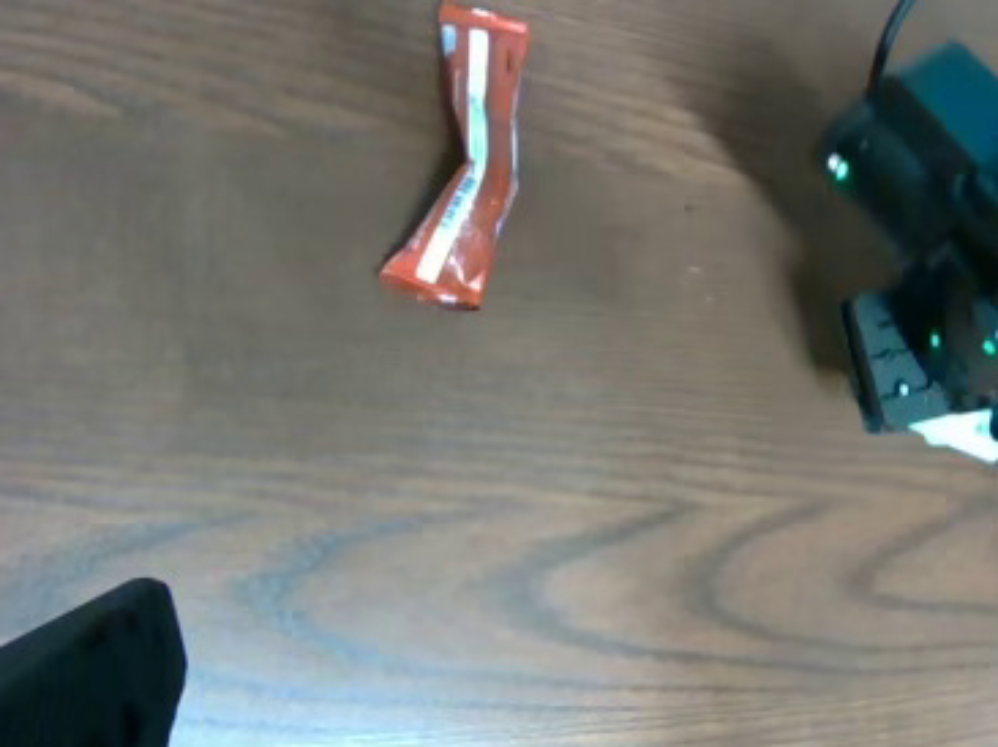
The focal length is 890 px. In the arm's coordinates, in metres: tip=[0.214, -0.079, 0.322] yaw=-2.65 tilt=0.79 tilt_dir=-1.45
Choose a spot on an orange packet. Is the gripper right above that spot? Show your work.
Orange packet: at (443, 263)
Where the gripper would land: (343, 576)
Gap right in the image ≈ 0.032 m
Gap up in the image ≈ 0.147 m
Image right, in the arm's axes = (cos(yaw), sin(yaw)) = (cos(-2.65), sin(-2.65)) = (-0.882, -0.472)
Image up, in the arm's axes = (-sin(yaw), cos(yaw)) = (0.472, -0.882)
Move = gap right · image right + gap up · image up = 0.032 · (-0.882, -0.472) + 0.147 · (0.472, -0.882) = (0.041, -0.145) m
Goal = tip + move = (0.214, -0.079) + (0.041, -0.145) = (0.255, -0.224) m
Length of the move = √(0.041² + (-0.145)²) = 0.151 m
Lined up (within 0.02 m)? 0.151 ≥ 0.02, so no
